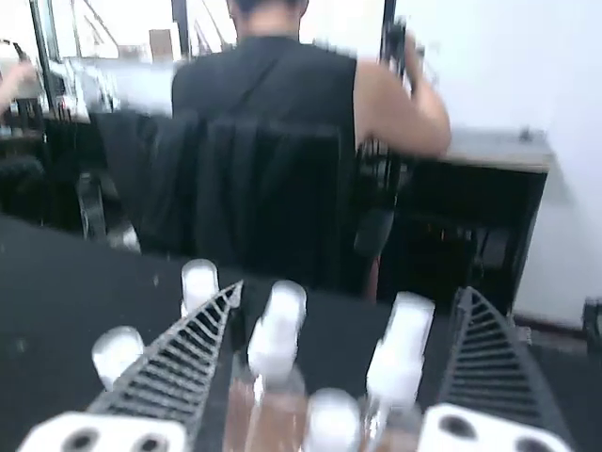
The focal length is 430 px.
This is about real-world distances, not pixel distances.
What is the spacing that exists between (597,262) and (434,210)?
611mm

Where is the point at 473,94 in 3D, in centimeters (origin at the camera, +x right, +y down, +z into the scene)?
(76.9, -54.8, 185.3)

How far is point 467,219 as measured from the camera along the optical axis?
5.861ft

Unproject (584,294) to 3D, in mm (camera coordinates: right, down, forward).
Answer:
(1098, 277, 1626)

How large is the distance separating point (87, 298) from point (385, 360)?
350mm

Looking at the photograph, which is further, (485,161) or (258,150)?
(485,161)

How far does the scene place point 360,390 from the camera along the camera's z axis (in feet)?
1.130

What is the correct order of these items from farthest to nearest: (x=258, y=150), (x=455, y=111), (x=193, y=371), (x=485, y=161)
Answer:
1. (x=455, y=111)
2. (x=485, y=161)
3. (x=258, y=150)
4. (x=193, y=371)

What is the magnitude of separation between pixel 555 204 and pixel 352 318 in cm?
155.3

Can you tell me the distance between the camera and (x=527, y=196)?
1.665m

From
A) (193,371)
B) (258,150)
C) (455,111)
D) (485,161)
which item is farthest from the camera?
(455,111)

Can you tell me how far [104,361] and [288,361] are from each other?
8.7 cm

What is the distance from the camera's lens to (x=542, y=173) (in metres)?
1.602

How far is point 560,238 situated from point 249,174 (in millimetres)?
1514

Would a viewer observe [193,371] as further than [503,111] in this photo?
No

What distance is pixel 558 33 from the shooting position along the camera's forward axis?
1.627m

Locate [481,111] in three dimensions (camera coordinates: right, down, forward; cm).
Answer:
(80.3, -47.6, 185.6)

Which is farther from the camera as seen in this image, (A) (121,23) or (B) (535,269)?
(A) (121,23)

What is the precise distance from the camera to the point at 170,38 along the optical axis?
2045mm

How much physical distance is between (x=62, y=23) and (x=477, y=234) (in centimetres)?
217.2

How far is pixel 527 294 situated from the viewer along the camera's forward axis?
5.775 ft

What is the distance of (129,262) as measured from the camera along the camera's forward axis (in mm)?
511

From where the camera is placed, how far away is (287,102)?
637 mm
